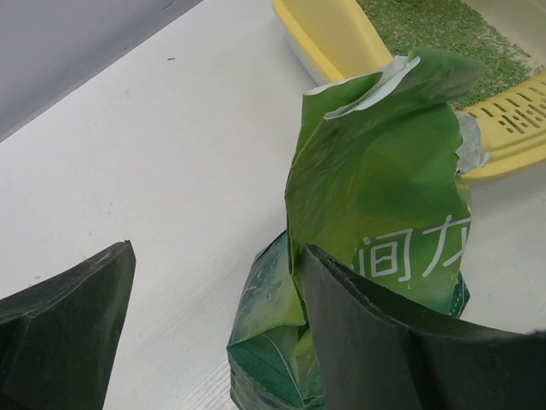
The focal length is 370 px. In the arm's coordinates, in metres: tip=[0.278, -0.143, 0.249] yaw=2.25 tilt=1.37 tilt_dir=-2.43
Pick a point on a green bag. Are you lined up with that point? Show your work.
Green bag: at (378, 195)
Spot straight below the gripper: (275, 338)
Offset right in the picture ≈ 0.073 m
Offset up in the picture ≈ 0.038 m
Picture right, in the arm's axes = (cos(yaw), sin(yaw)) = (cos(2.25), sin(2.25)) = (-0.628, 0.778)
Picture up, in the arm's axes = (-sin(yaw), cos(yaw)) = (-0.778, -0.628)
Move = offset right · picture right + offset up · picture up = 0.073 · (-0.628, 0.778) + 0.038 · (-0.778, -0.628) = (-0.075, 0.033) m
Target = tip + move = (0.278, -0.143) + (-0.075, 0.033) = (0.203, -0.110) m
Distance to move = √((-0.075)² + 0.033²) = 0.082 m
Lined up (within 0.02 m)? 0.082 ≥ 0.02, so no
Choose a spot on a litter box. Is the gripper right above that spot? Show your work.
Litter box: at (534, 117)
Spot straight below the gripper: (275, 338)
Offset right in the picture ≈ 0.238 m
Offset up in the picture ≈ 0.161 m
Picture right, in the arm's axes = (cos(yaw), sin(yaw)) = (cos(2.25), sin(2.25)) = (-0.628, 0.778)
Picture up, in the arm's axes = (-sin(yaw), cos(yaw)) = (-0.778, -0.628)
Move = offset right · picture right + offset up · picture up = 0.238 · (-0.628, 0.778) + 0.161 · (-0.778, -0.628) = (-0.275, 0.084) m
Target = tip + move = (0.278, -0.143) + (-0.275, 0.084) = (0.003, -0.059) m
Distance to move = √((-0.275)² + 0.084²) = 0.288 m
Lined up (within 0.02 m)? 0.288 ≥ 0.02, so no
